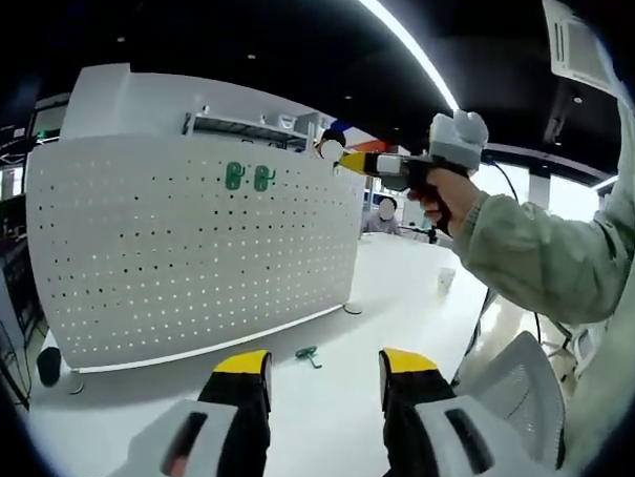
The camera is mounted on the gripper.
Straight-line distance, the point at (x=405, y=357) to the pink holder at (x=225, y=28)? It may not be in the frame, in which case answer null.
null
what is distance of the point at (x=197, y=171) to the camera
about 0.283 meters
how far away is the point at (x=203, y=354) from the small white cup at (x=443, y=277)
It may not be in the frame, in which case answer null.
about 0.830 meters
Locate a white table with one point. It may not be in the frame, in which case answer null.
(x=403, y=296)
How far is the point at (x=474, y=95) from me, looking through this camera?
about 2.156 meters
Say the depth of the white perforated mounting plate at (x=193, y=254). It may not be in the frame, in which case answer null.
about 0.305 meters
